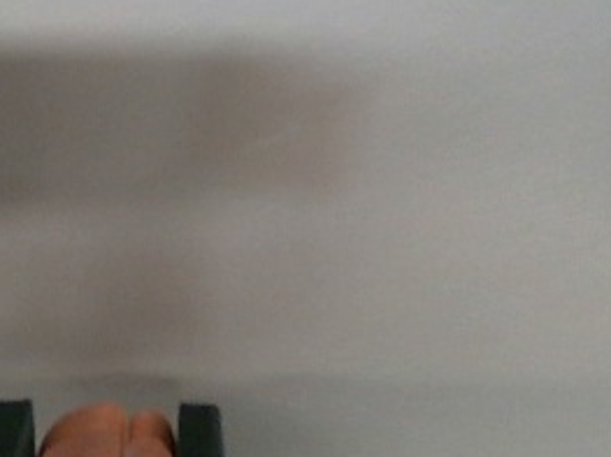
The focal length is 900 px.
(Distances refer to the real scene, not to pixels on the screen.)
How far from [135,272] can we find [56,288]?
0.02 m

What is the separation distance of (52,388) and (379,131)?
0.266 feet

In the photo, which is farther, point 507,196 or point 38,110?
point 507,196

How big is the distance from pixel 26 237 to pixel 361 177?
0.07 meters

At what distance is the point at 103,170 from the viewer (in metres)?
0.17

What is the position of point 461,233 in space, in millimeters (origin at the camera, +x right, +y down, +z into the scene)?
(30, 0, 182)

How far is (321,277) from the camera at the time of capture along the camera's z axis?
18.0 cm

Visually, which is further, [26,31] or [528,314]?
[528,314]

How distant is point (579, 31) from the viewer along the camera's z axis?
17.5cm

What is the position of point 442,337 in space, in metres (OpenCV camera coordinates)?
(0.026, 0.021, 0.188)

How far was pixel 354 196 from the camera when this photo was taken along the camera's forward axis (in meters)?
0.18

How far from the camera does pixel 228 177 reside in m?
0.17

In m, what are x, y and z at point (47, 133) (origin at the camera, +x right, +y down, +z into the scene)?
(-0.048, -0.017, 0.161)

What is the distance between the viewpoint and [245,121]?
0.17 m

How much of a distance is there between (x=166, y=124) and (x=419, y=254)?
56mm

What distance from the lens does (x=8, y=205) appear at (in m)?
0.16

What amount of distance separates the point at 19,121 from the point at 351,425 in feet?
0.30

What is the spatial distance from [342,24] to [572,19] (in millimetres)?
44

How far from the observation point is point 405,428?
0.19 m

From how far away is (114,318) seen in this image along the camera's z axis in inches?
6.85
